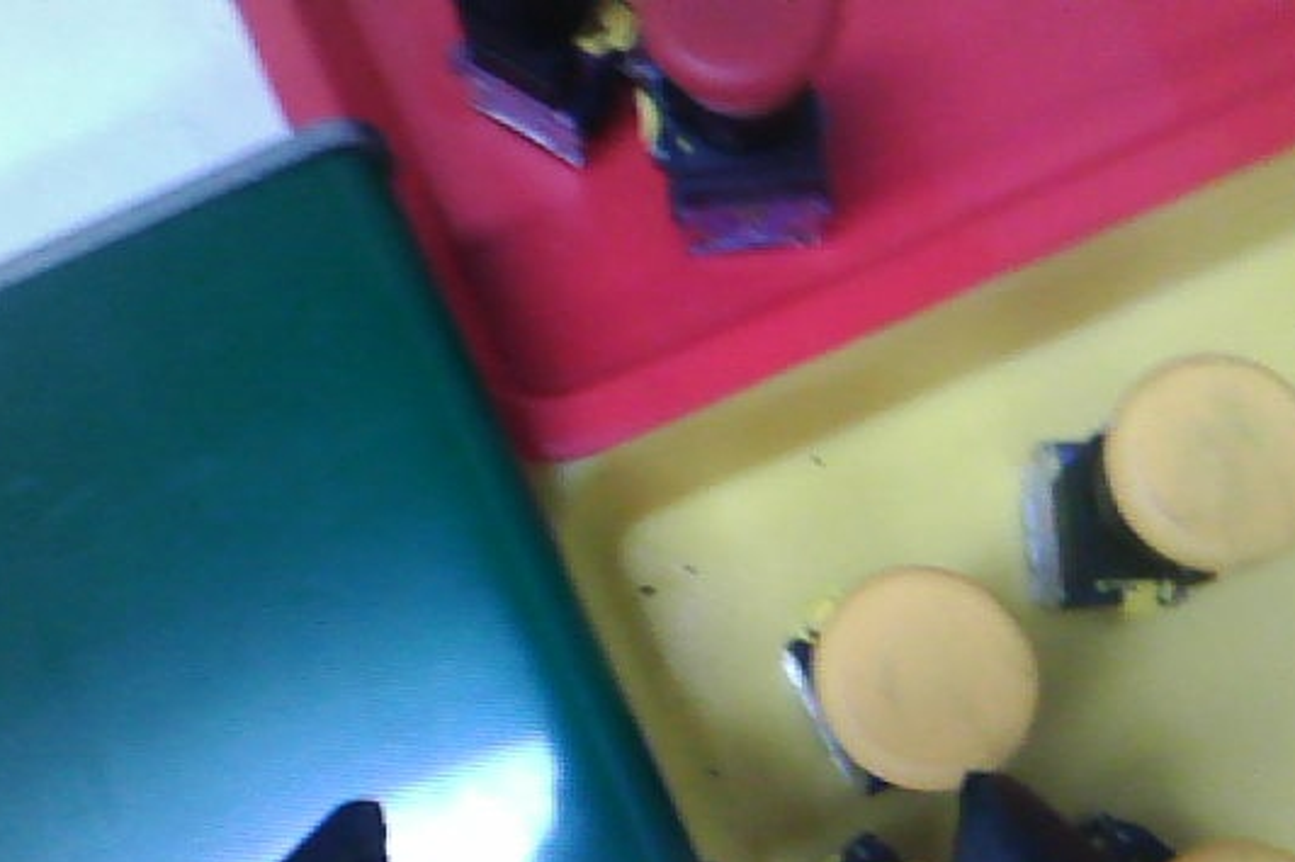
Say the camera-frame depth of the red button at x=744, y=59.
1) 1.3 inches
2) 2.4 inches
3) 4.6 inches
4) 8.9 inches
4
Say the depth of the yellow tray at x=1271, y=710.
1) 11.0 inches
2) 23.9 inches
1
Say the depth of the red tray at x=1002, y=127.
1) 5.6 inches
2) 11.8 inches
2
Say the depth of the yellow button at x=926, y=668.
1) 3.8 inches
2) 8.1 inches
2
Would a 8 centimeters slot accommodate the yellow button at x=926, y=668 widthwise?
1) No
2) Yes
2
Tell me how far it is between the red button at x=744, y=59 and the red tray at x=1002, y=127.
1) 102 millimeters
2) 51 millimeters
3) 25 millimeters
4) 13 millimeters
1
